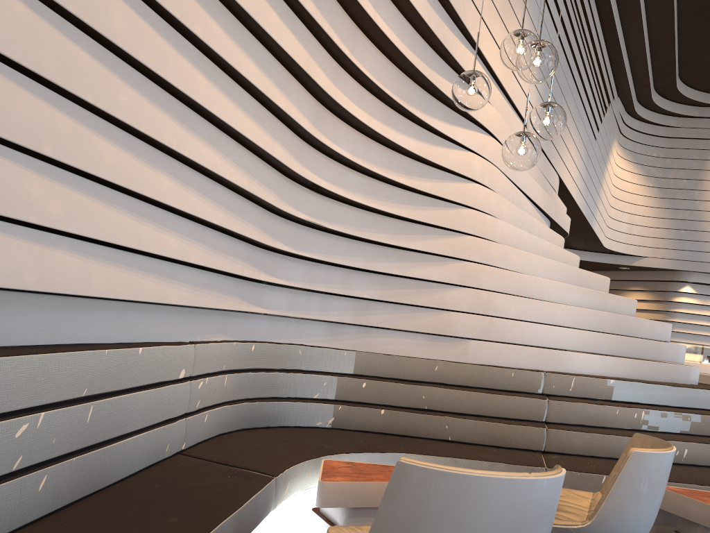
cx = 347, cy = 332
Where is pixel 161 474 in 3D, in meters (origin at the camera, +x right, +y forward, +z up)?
(-0.78, 2.56, -0.59)

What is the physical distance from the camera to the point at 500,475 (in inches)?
64.2

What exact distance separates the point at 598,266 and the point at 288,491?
34.1 feet

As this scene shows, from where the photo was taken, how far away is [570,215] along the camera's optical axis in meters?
8.37

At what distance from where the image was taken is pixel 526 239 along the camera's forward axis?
16.0ft

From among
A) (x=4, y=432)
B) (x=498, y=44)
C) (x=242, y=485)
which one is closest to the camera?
(x=4, y=432)

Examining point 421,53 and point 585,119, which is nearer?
point 421,53

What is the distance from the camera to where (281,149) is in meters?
2.84

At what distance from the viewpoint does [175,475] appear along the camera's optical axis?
8.46 ft

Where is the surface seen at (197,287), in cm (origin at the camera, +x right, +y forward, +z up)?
(-67, 275, 20)

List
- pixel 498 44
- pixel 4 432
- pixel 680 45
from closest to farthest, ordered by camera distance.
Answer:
pixel 4 432
pixel 498 44
pixel 680 45

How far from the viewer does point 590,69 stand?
24.6ft

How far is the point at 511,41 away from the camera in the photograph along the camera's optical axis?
2599mm

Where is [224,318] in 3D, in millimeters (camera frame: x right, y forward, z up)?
(-676, 3345, 75)

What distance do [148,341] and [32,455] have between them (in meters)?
0.86

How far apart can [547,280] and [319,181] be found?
91.5 inches

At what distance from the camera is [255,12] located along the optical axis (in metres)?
2.24

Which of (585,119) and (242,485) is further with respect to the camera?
(585,119)

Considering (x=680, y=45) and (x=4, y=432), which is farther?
(x=680, y=45)

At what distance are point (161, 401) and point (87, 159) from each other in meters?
1.18

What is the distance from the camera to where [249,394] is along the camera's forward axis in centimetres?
367

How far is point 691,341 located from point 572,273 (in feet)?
25.9

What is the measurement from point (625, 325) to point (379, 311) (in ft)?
7.94
